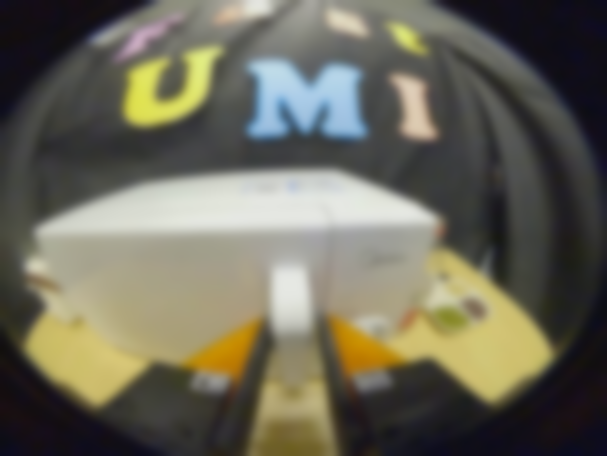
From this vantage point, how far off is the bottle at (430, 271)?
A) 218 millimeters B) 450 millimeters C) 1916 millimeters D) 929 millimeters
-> A) 218 millimeters
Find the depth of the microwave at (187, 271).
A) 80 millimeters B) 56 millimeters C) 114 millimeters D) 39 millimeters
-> C) 114 millimeters
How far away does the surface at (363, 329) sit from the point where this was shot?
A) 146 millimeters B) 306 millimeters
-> A) 146 millimeters
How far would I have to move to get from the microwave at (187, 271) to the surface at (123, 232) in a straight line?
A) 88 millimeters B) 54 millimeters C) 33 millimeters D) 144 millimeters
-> B) 54 millimeters
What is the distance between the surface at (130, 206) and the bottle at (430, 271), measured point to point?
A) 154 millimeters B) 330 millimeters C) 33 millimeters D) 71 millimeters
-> B) 330 millimeters
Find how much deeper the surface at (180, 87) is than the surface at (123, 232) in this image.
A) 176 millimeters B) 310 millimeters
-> B) 310 millimeters
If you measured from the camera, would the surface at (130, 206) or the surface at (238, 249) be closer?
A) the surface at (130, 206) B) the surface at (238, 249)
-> B) the surface at (238, 249)
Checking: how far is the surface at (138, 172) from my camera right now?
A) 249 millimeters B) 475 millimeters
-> B) 475 millimeters
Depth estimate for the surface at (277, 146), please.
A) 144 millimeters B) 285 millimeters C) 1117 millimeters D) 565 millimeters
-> D) 565 millimeters
